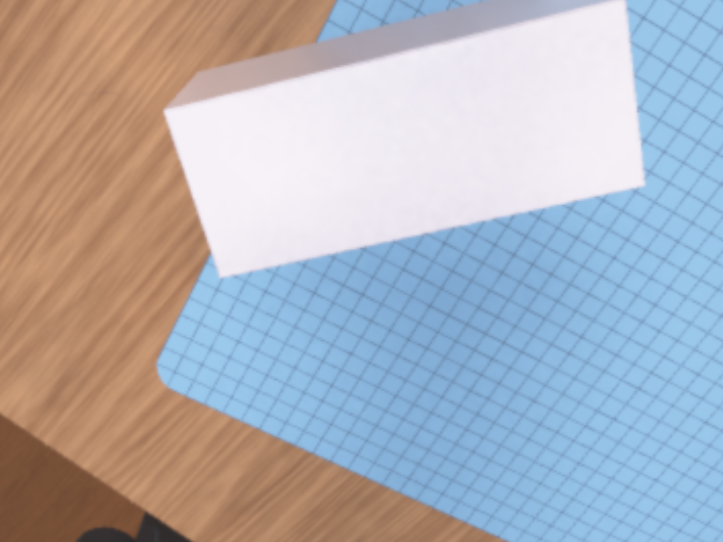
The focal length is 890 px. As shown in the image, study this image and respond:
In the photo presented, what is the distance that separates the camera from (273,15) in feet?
0.985

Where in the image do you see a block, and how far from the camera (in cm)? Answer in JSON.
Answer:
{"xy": [412, 127], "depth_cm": 25.7}

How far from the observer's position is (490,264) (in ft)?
1.095

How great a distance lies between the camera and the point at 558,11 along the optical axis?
24.7 cm

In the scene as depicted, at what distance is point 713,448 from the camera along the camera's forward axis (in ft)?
1.197

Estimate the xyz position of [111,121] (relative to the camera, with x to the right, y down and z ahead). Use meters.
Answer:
(-0.088, -0.052, 0.315)

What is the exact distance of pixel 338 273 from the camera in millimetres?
336

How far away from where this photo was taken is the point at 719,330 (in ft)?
1.126

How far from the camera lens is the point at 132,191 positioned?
325 millimetres

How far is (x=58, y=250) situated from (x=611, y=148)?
0.663 ft

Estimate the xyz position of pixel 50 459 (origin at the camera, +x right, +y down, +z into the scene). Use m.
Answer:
(-0.434, 0.263, 1.227)

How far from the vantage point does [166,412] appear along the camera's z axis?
1.189 ft
